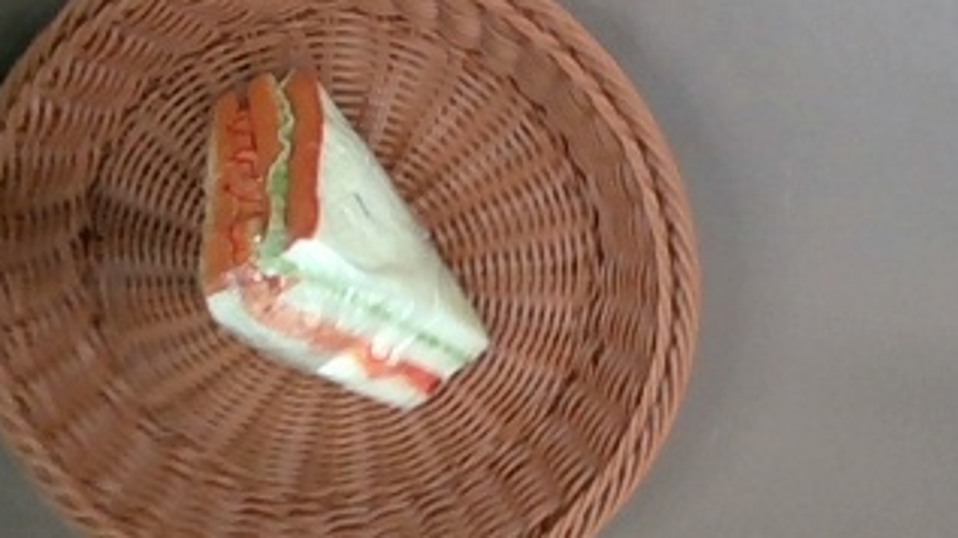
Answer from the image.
Does moving the sandwich to the image centre require decreasing its x-coordinate? Answer in JSON. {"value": "no"}
If the sandwich rested centered on top of the basket at pixel (566, 460), would it hide the basket at pixel (566, 460) from a camera looking straight down? Answer in JSON. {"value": "no"}
